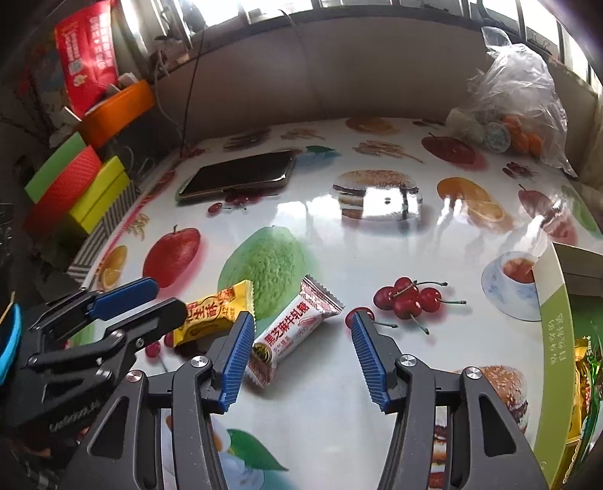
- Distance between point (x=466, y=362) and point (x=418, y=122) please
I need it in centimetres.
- About 36.4 cm, straight-line.
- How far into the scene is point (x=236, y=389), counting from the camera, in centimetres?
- Roughly 7.9 cm.
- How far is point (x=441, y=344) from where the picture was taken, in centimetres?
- Maybe 12.1 cm.
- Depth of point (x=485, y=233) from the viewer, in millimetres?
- I'd estimate 159 mm.
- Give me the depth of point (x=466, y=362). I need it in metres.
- Estimated at 0.108 m.
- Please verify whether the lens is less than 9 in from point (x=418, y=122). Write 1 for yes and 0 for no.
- 0
